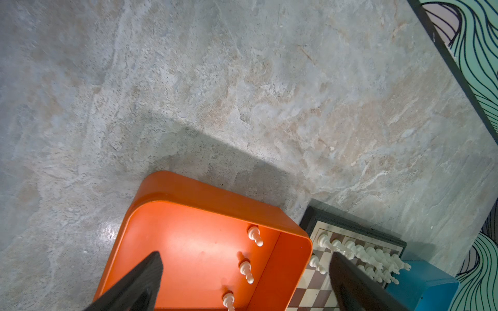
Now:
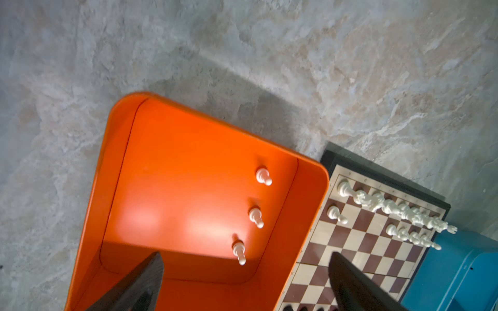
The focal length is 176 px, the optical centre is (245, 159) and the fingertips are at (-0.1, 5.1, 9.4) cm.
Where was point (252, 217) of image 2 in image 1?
[243, 270]
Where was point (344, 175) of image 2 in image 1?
[323, 228]
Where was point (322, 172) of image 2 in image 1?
[307, 241]
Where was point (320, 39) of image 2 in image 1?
[307, 117]
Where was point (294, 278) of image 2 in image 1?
out of view
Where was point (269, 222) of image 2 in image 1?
[257, 272]
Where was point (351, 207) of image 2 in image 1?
[327, 254]
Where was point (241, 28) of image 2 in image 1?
[242, 111]
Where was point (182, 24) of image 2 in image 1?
[190, 108]
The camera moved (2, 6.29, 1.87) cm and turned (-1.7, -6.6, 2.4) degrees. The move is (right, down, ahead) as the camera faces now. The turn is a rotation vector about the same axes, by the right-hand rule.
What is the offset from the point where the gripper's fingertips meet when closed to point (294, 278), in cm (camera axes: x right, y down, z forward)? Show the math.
In image 1: out of view, so can't triangulate
Estimated depth ≈ 24.4 cm
Right of the camera ≈ 6.8 cm
Down from the camera ≈ 15.4 cm
Offset = (right, down, depth) − fingertips = (6.8, 15.4, 24.4) − (-0.1, 5.1, 9.4) = (6.9, 10.3, 15.0) cm
Between the fingers? no
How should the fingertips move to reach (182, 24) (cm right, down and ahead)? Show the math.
In image 1: (190, 108)
Lens distortion: small
Corrected for the turn = (190, 108) rotated by (1.7, 6.6, -2.4) degrees = (209, 106)
Shift in y = 106 − 24 = 82 px
Pixels from centre = 106 − 159 = -53 px
Depth = (focal length × move down − pixels from centre × move ahead) / shift = (176 × 6.29 − (-53) × 1.87) / 82 = (1107.04 − (-99.11)) / 82 = 1206.15 / 82 = 14.7 cm
Right of the camera ≈ -5.3 cm
Down from the camera ≈ -10.6 cm
Offset = (right, down, depth) − fingertips = (-5.3, -10.6, 14.7) − (-0.1, 5.1, 9.4) = (-5.2, -15.7, 5.3) cm
Between the fingers? no
